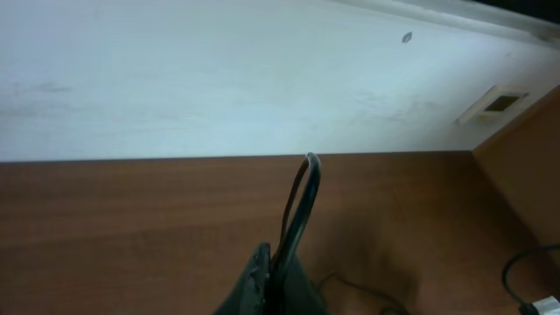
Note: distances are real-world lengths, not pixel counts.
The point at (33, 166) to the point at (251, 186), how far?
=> 0.391 m
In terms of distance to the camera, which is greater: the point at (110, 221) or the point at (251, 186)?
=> The point at (251, 186)
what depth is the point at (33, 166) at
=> 0.494 m
